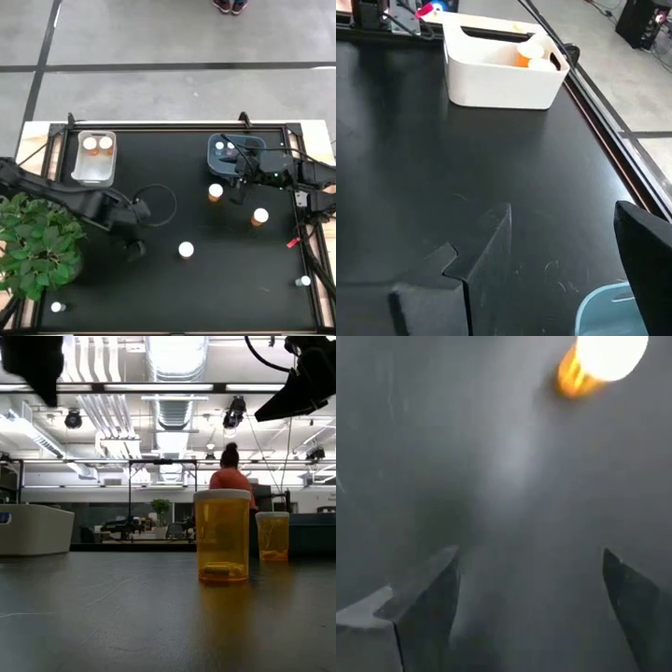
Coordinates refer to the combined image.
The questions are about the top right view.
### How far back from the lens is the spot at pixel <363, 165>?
380mm.

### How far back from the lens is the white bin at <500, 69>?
449mm.

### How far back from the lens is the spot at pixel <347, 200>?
344mm.

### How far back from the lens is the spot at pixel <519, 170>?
421mm.

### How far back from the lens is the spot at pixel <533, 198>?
392mm.

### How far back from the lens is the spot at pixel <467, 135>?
451mm.

